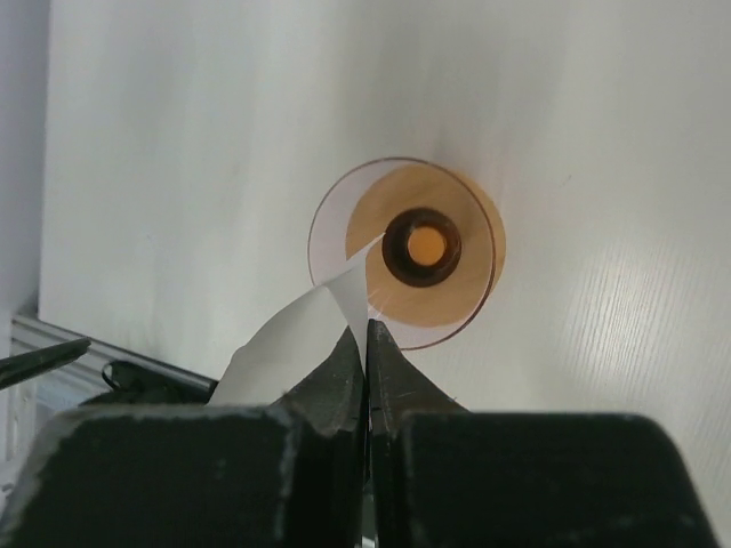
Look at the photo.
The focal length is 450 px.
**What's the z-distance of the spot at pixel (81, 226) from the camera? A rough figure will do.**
25 in

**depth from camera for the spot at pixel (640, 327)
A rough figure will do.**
16 in

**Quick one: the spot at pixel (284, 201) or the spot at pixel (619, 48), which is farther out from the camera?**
the spot at pixel (284, 201)

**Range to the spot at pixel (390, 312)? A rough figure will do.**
14 in

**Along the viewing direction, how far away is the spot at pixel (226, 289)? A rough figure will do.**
22 in

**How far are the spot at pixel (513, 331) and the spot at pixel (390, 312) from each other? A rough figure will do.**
7 in

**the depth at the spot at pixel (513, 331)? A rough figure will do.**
18 in

